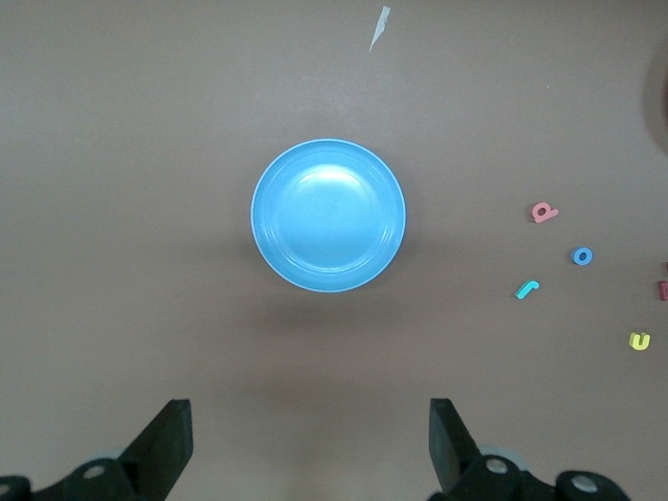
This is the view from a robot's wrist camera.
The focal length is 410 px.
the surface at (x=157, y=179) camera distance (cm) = 53.4
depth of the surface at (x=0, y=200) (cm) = 53.9
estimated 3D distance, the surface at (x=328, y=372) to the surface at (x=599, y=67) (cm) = 54.0
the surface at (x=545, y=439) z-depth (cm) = 61.4
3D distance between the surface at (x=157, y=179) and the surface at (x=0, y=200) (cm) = 21.6
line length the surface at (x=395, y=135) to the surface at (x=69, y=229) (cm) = 45.7
